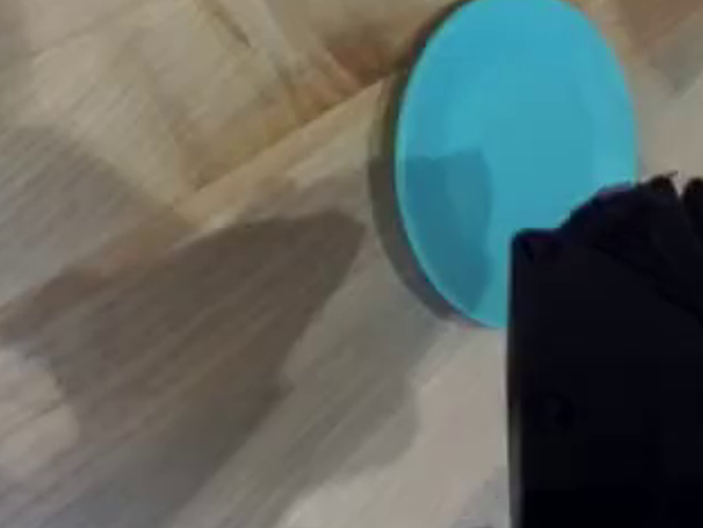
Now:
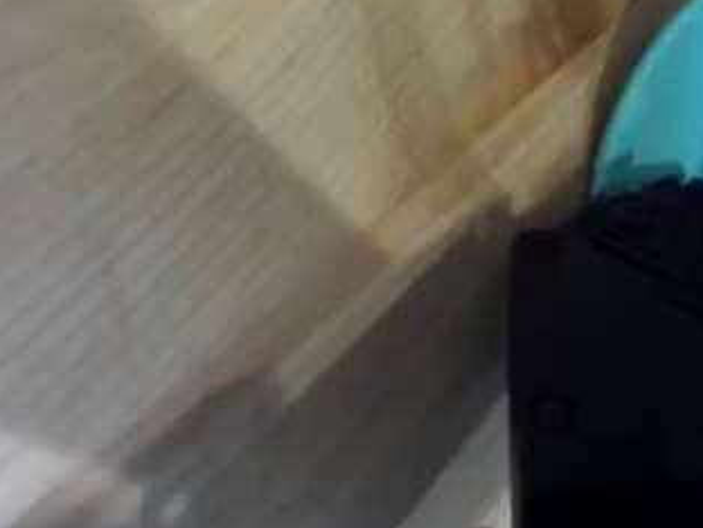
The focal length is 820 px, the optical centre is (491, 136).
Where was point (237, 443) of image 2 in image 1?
[72, 336]
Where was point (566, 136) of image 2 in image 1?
[365, 145]
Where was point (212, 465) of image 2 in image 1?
[54, 348]
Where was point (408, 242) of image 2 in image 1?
[209, 217]
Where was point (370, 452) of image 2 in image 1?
[197, 363]
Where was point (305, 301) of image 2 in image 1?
[117, 250]
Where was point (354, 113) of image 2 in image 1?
[142, 131]
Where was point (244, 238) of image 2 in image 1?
[59, 206]
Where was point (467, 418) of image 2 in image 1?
[298, 353]
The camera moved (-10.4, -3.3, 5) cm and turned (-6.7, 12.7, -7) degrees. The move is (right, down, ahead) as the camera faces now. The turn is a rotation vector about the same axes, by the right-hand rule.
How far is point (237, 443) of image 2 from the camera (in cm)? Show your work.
Match in image 1: (72, 336)
Lens distortion: small
With the camera's turn undone = (72, 336) rotated by (6.7, -12.7, 7) degrees = (-199, 189)
Disparity in x = -199 - 237 = -436 px
Pixels from centre = -199 - 491 = -690 px
Depth = (focal length * move right - pixels from centre * move ahead) / disparity = (820 * (-10.4) - (-690) * 5) / (-436) = (-8528 - (-3450)) / (-436) = -5078 / (-436) = 11.6 cm
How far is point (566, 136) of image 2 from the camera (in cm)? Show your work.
Match in image 1: (365, 145)
Lens distortion: small
With the camera's turn undone = (365, 145) rotated by (6.7, -12.7, 7) degrees = (174, 18)
Disparity in x = 174 - 566 = -392 px
Pixels from centre = 174 - 491 = -317 px
Depth = (focal length * move right - pixels from centre * move ahead) / disparity = (820 * (-10.4) - (-317) * 5) / (-392) = (-8528 - (-1585)) / (-392) = -6943 / (-392) = 17.7 cm
